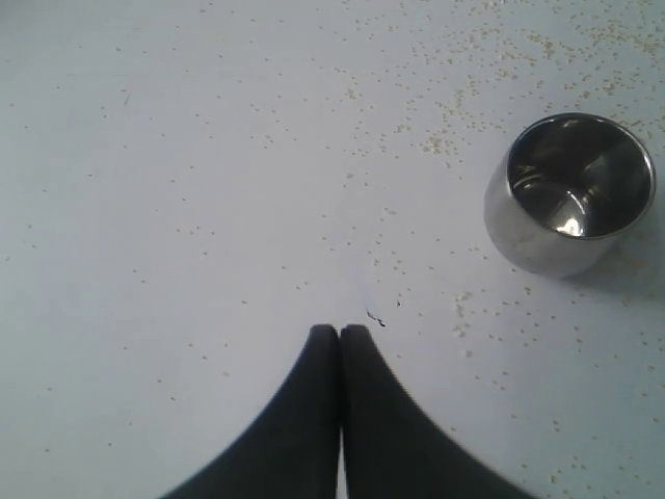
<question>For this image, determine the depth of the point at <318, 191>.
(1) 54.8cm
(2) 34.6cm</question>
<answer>(2) 34.6cm</answer>
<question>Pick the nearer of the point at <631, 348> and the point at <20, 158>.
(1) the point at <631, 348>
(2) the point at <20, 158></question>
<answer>(1) the point at <631, 348></answer>
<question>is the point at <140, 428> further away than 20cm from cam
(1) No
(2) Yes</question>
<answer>(2) Yes</answer>
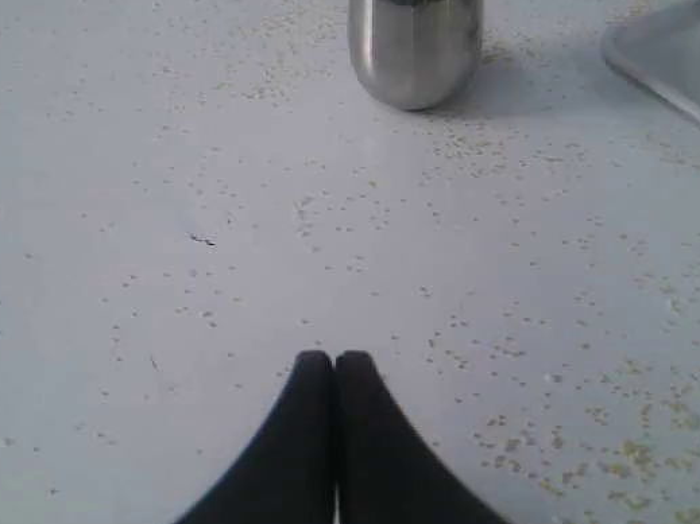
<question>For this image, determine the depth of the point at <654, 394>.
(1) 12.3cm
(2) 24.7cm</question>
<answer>(2) 24.7cm</answer>
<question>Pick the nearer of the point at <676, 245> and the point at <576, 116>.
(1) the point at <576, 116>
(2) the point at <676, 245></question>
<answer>(2) the point at <676, 245></answer>
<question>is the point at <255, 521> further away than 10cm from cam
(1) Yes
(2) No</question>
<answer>(2) No</answer>
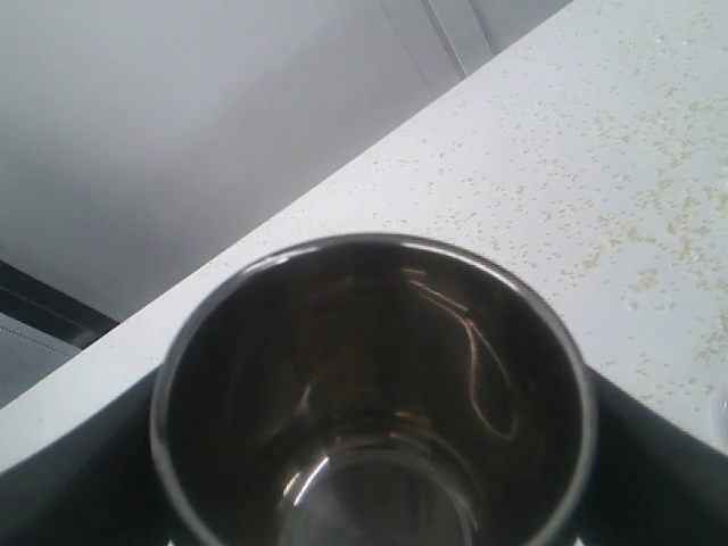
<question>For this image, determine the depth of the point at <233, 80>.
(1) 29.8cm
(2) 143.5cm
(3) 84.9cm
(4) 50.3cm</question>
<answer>(3) 84.9cm</answer>
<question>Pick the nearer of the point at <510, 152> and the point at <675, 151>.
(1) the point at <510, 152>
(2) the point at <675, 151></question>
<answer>(2) the point at <675, 151></answer>
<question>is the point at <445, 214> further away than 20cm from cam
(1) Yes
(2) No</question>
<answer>(1) Yes</answer>
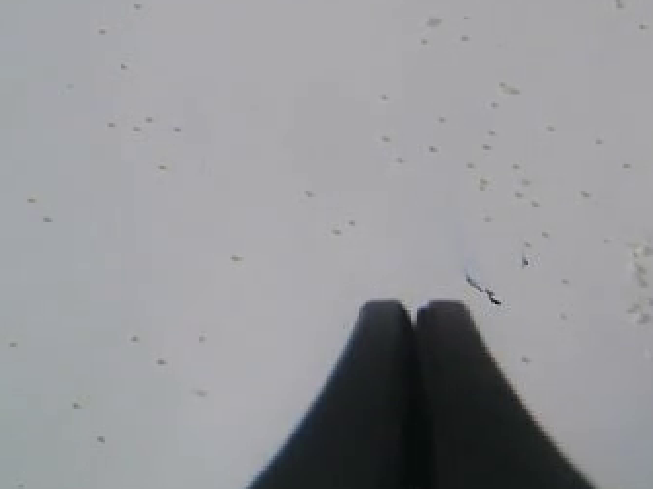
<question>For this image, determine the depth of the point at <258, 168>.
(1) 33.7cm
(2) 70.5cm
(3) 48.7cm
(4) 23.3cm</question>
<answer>(1) 33.7cm</answer>
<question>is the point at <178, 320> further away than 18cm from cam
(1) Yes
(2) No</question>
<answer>(1) Yes</answer>
